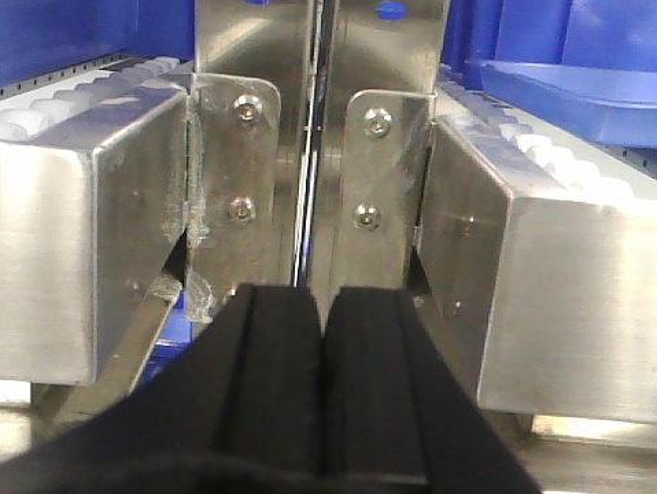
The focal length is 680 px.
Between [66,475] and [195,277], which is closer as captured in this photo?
[66,475]

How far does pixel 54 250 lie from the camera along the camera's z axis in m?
0.182

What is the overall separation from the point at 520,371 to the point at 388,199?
13.1 centimetres

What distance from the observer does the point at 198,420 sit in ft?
0.248

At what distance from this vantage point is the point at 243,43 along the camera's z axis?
27.8 centimetres

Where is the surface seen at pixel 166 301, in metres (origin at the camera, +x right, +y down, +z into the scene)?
(-0.077, 0.026, 0.326)

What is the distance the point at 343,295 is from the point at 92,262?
107 mm

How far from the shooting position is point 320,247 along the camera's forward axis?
334 mm

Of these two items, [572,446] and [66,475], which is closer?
[66,475]

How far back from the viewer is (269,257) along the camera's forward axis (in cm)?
32.9

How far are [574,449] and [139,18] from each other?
1.742 feet

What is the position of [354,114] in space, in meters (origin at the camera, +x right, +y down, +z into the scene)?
(0.012, -0.059, 0.299)

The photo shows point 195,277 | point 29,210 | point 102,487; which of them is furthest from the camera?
point 195,277

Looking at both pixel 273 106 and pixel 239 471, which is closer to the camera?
pixel 239 471

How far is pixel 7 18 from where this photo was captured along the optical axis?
369 millimetres

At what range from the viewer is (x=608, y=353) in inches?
7.90

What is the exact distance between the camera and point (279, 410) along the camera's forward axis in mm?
82

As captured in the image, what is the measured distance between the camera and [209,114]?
298 mm

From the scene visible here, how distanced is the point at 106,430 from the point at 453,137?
0.719ft

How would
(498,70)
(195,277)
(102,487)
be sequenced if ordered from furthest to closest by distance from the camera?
1. (498,70)
2. (195,277)
3. (102,487)

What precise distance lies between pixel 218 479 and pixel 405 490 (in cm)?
1.9

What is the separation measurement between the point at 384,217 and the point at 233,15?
0.115 meters

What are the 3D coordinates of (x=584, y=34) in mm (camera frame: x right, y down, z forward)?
(252, -209, 661)
